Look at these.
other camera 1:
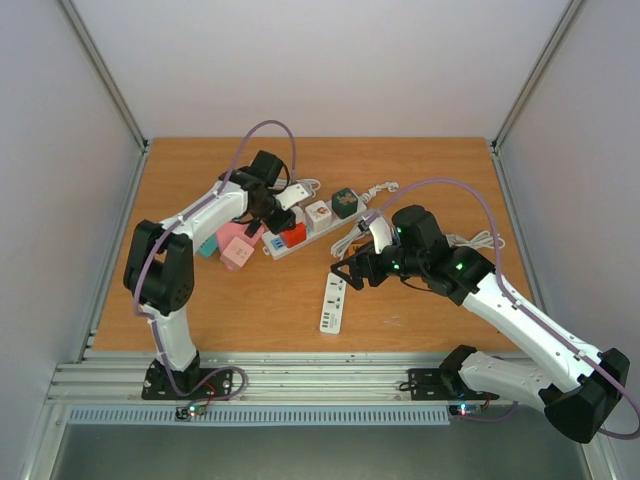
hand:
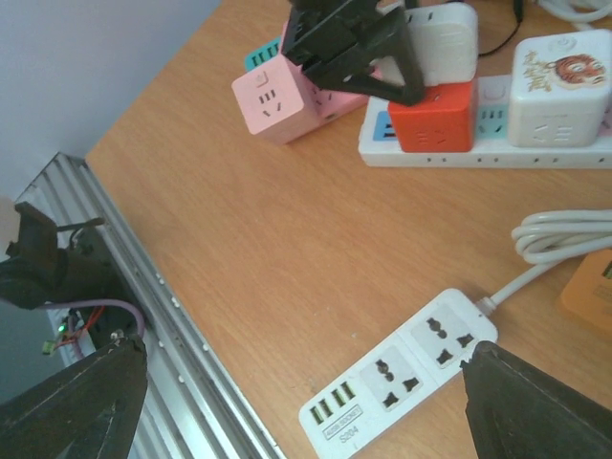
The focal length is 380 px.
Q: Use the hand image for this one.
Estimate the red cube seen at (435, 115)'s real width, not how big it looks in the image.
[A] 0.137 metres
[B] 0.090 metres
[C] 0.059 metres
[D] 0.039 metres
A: [C] 0.059 metres
